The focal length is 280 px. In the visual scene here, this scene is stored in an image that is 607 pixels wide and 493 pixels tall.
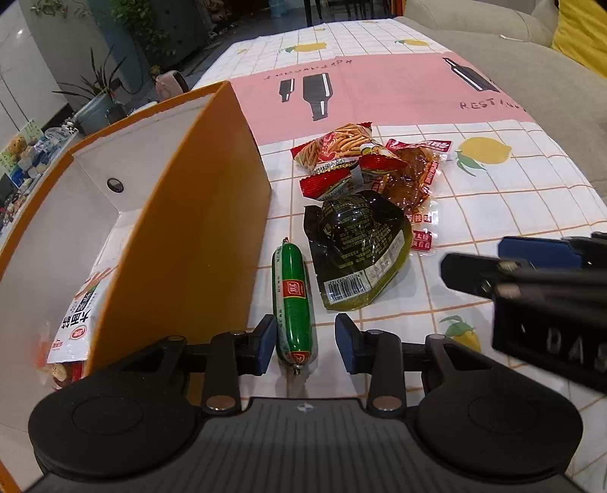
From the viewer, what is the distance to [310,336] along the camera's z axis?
15.9 centimetres

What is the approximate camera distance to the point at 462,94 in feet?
1.030

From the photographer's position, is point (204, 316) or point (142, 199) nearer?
point (204, 316)

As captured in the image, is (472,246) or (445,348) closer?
(445,348)

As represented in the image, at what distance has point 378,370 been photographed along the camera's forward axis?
0.249ft

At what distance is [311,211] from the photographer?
0.207 metres

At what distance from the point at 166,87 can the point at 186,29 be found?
5.382ft

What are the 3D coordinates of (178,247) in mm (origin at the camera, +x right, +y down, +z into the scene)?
(-57, -3, 120)

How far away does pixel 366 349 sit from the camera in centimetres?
9.8

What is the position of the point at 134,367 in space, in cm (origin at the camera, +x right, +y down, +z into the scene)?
(-5.5, 3.7, 7.4)

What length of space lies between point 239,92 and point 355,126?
0.329m

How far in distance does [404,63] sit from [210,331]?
51.8 centimetres

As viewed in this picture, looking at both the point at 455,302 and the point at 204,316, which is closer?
the point at 204,316

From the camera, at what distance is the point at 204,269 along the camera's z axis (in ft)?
0.465

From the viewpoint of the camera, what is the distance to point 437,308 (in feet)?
0.561

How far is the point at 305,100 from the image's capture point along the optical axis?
364 mm

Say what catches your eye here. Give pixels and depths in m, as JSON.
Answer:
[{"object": "green sausage stick", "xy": [294, 303], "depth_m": 0.167}, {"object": "white packet", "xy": [78, 322], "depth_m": 0.175}, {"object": "orange box", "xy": [197, 228], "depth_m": 0.137}, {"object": "dark green pouch", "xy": [359, 250], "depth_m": 0.177}]

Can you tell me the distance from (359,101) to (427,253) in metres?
0.251
